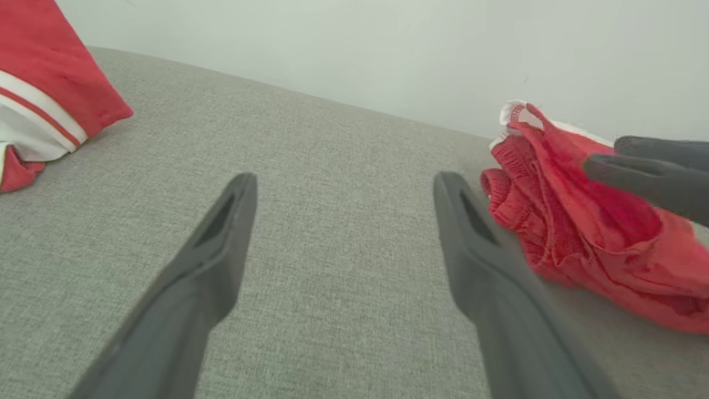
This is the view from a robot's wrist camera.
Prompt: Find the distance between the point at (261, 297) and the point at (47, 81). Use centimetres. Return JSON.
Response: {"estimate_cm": 17.9}

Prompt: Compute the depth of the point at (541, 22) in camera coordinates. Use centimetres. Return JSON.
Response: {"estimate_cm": 55.9}

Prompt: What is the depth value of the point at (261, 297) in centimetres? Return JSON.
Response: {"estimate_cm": 22.5}

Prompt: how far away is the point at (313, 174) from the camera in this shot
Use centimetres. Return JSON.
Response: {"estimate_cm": 31.7}

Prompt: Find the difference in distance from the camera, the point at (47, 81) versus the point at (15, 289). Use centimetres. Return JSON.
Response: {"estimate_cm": 4.7}

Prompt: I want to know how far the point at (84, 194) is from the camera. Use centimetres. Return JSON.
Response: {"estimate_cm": 25.1}

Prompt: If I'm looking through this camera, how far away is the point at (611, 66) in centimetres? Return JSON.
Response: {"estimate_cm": 58.7}

